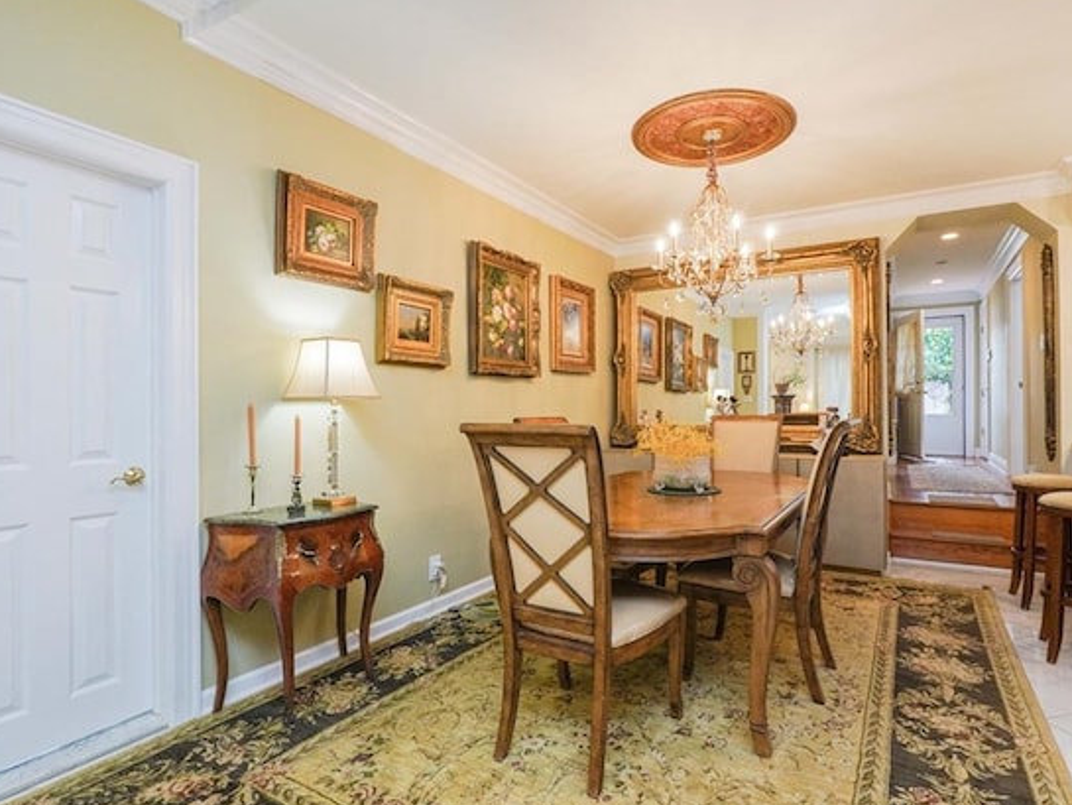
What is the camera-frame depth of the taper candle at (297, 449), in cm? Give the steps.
Edges: (297, 414), (297, 477)
True span across the view ≈ 25.8 cm
Span in pixels = 477 − 414 = 63 px
Focal length ≈ 570 px
Depth = focal length × true span / span in pixels = 570 × 25.8 / 63 = 233.4 cm
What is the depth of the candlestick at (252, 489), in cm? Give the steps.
Edges: (252, 464), (252, 509)
True span across the view ≈ 18.1 cm
Span in pixels = 509 − 464 = 45 px
Depth = focal length × true span / span in pixels = 570 × 18.1 / 45 = 229.3 cm
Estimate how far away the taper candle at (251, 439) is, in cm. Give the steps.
Edges: (250, 403), (252, 467)
True span across the view ≈ 25.3 cm
Span in pixels = √((252 − 250)² + (467 − 403)²) = 64 px
Depth = focal length × true span / span in pixels = 570 × 25.3 / 64 = 225.3 cm
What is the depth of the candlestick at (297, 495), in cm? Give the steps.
Edges: (296, 474), (296, 516)
True span across the view ≈ 16.1 cm
Span in pixels = 516 − 474 = 42 px
Depth = focal length × true span / span in pixels = 570 × 16.1 / 42 = 218.5 cm
